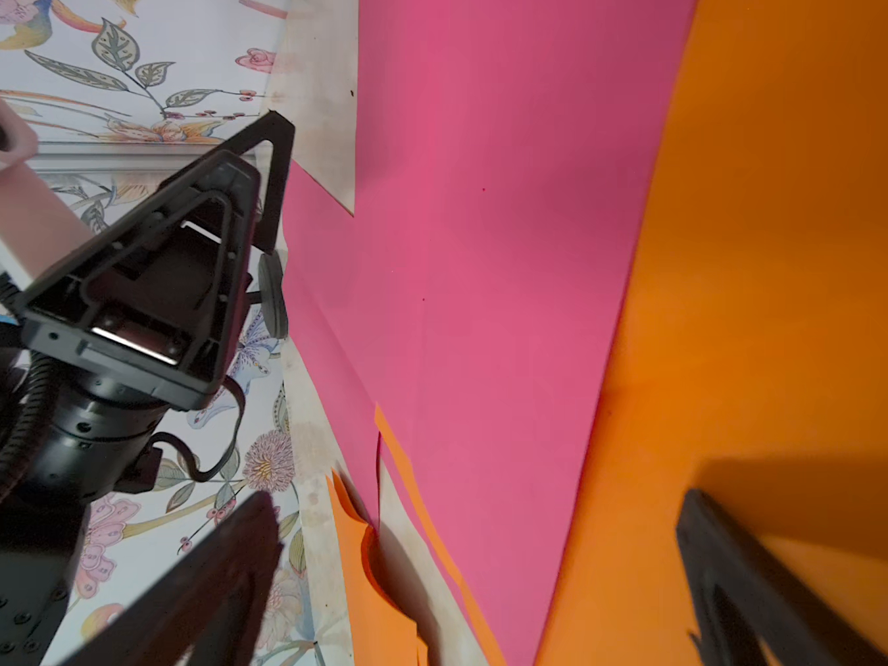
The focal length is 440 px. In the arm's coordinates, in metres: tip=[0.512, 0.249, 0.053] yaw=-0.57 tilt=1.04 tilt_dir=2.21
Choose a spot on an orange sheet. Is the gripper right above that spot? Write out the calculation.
Orange sheet: at (883, 235)
Spot straight below the gripper: (602, 469)
Gap right in the image ≈ 0.050 m
Gap up in the image ≈ 0.061 m
Image right, in the arm's axes = (cos(yaw), sin(yaw)) = (cos(-0.57), sin(-0.57)) = (0.842, -0.540)
Image up, in the arm's axes = (-sin(yaw), cos(yaw)) = (0.540, 0.842)
Move = gap right * image right + gap up * image up = 0.050 * (0.842, -0.540) + 0.061 * (0.540, 0.842) = (0.075, 0.024) m
Goal = tip + move = (0.512, 0.249) + (0.075, 0.024) = (0.587, 0.273) m
Distance to move = sqrt(0.075^2 + 0.024^2) = 0.079 m
Lined up (within 0.02 m)? 0.079 >= 0.02, so no
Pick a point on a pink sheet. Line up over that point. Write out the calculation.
Pink sheet: at (475, 235)
Spot straight below the gripper: (602, 469)
Gap right in the image ≈ -0.056 m
Gap up in the image ≈ 0.053 m
Image right, in the arm's axes = (cos(yaw), sin(yaw)) = (cos(-0.57), sin(-0.57)) = (0.842, -0.540)
Image up, in the arm's axes = (-sin(yaw), cos(yaw)) = (0.540, 0.842)
Move = gap right * image right + gap up * image up = -0.056 * (0.842, -0.540) + 0.053 * (0.540, 0.842) = (-0.019, 0.075) m
Goal = tip + move = (0.512, 0.249) + (-0.019, 0.075) = (0.493, 0.324) m
Distance to move = sqrt((-0.019)^2 + 0.075^2) = 0.077 m
Lined up before moving (within 0.02 m)? 0.077 >= 0.02, so no
